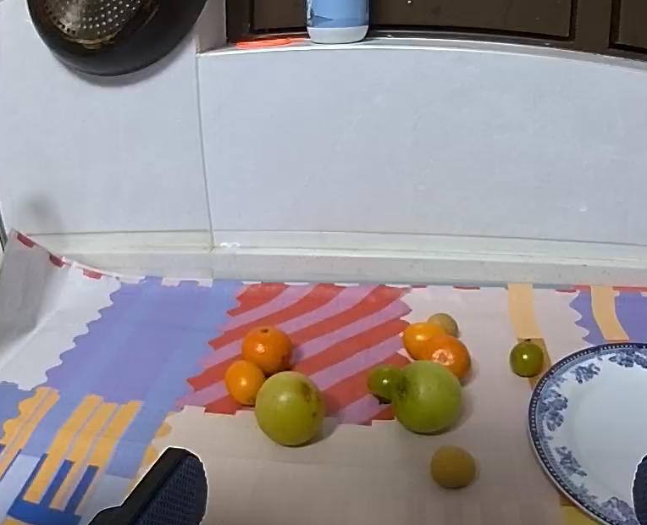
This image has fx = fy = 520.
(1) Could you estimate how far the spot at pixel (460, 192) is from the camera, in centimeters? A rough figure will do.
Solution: 49 cm
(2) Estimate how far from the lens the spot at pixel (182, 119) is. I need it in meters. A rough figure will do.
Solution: 0.50 m
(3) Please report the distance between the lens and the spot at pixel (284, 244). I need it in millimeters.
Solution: 542 mm
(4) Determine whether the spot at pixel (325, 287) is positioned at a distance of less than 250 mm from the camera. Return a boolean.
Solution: false
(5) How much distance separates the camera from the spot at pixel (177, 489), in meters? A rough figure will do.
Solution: 0.10 m
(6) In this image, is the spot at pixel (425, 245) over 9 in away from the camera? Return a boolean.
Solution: true
